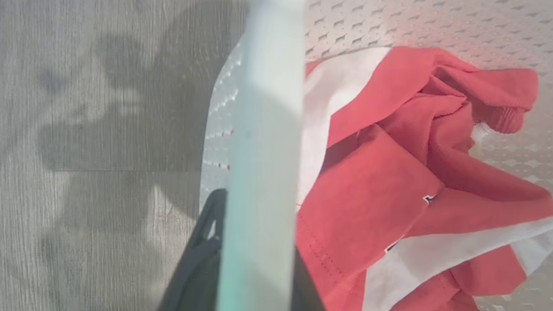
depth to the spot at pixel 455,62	8.5 inches.
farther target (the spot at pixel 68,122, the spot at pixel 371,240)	The spot at pixel 68,122.
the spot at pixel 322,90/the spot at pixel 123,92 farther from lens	The spot at pixel 123,92.
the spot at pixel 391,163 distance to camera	7.1 inches.
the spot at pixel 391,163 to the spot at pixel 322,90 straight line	2.2 inches.
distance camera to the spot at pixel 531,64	8.7 inches.
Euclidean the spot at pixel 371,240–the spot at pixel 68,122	12.0 inches.
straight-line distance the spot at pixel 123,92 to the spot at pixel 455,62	11.7 inches.
